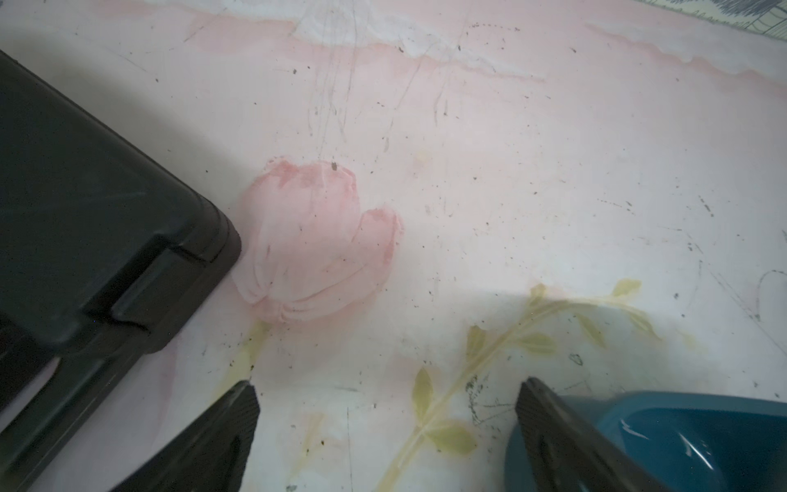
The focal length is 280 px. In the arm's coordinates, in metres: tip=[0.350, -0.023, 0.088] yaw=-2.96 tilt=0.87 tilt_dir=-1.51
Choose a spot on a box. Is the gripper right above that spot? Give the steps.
Box: at (690, 431)
Going straight down, the gripper lands at: (371, 381)
Error right in the image ≈ 0.202 m
Error up in the image ≈ -0.029 m
Image right, in the arm's axes = (cos(yaw), sin(yaw)) = (cos(-2.96), sin(-2.96)) = (-0.984, -0.181)
Image up, in the arm's axes = (-sin(yaw), cos(yaw)) = (0.181, -0.984)
Move = error right · image right + error up · image up = 0.202 · (-0.984, -0.181) + (-0.029) · (0.181, -0.984) = (-0.204, -0.008) m
Target = tip + move = (0.350, -0.023) + (-0.204, -0.008) = (0.146, -0.031) m
Distance to move = √((-0.204)² + (-0.008)²) = 0.204 m
Lined up (within 0.02 m)? 0.204 ≥ 0.02, so no
